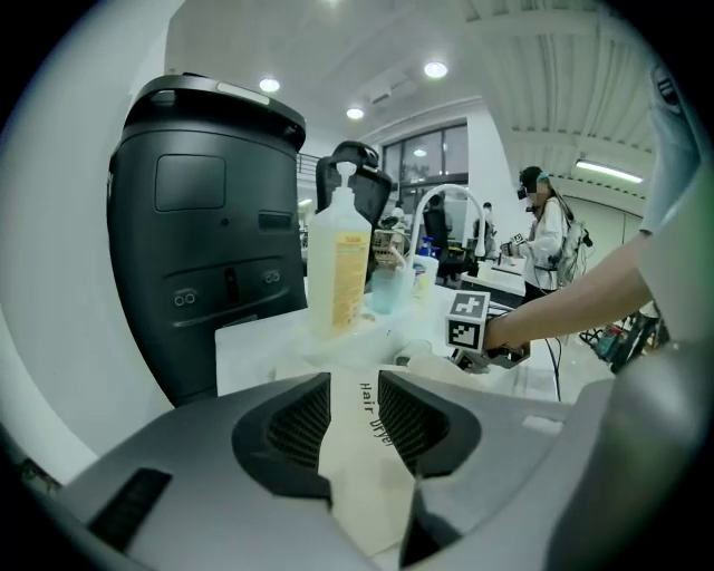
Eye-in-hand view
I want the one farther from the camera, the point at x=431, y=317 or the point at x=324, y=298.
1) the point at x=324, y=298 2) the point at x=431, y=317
2

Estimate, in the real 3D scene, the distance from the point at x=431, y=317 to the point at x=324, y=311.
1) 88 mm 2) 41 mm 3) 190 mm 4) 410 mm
4

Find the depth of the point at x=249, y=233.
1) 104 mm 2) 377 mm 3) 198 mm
2

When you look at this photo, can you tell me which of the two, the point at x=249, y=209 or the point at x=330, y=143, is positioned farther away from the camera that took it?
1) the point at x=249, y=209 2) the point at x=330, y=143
2

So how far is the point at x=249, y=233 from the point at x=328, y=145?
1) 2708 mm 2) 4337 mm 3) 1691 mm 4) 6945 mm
4

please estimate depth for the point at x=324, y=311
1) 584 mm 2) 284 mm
2

